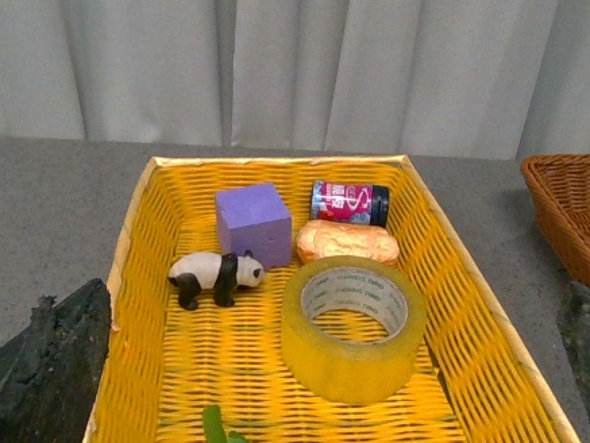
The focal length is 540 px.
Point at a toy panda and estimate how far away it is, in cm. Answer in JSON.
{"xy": [201, 272], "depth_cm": 45.2}
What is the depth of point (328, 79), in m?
0.678
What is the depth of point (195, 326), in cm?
45.0
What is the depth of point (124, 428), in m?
0.329
